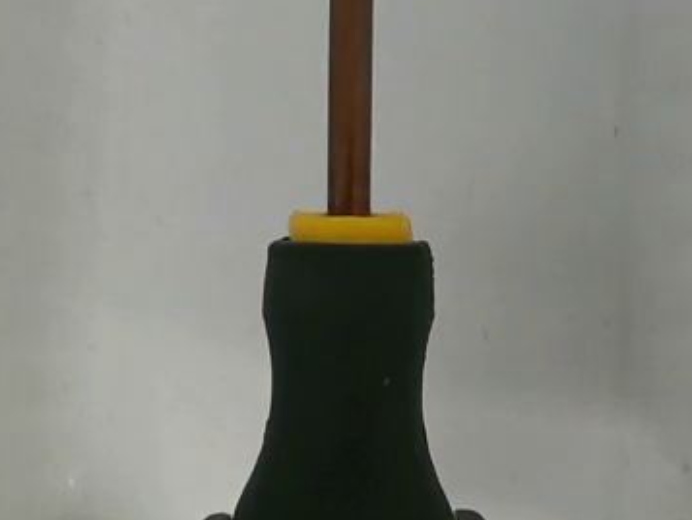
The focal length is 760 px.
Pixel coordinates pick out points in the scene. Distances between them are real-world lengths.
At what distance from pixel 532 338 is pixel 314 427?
0.10 meters

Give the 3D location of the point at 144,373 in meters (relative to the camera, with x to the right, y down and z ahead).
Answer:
(-0.049, 0.027, 0.181)

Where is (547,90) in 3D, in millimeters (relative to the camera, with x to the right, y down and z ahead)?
(43, -37, 166)

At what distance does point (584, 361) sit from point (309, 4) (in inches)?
4.01

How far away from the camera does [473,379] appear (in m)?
0.17

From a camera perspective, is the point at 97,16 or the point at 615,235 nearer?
the point at 615,235

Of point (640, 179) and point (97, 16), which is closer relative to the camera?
point (640, 179)

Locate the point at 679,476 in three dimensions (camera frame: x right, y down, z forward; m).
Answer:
(0.069, 0.045, 0.157)

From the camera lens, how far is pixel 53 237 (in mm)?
181

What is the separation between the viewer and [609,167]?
0.529ft

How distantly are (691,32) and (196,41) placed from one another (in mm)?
111

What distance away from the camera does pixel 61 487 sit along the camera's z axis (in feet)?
0.59

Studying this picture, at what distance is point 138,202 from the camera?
0.601 ft

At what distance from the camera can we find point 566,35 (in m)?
0.17

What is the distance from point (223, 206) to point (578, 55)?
0.282 ft

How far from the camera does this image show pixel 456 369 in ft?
0.55

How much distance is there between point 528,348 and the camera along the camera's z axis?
0.536ft

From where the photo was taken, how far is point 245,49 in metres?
0.18

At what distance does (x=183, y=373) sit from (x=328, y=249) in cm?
11.1

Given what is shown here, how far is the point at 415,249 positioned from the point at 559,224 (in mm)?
92

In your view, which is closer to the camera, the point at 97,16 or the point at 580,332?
the point at 580,332
